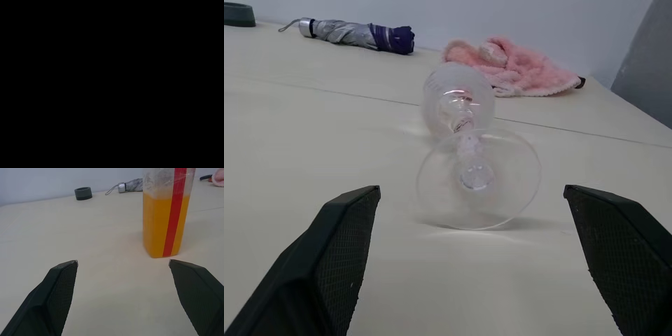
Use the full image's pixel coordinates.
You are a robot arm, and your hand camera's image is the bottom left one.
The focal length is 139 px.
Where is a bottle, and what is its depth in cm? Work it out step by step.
Pixel: (167, 212)
Edges: (142, 213), (186, 213)
Apparent size = 186 - 142 = 44 px
Real size: about 5.6 cm
Distance from the camera = focal length * real size / apparent size = 139 * 5.6 / 44 = 17.7 cm
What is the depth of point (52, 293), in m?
0.062
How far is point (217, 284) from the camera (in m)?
0.064
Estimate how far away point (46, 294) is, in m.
0.060
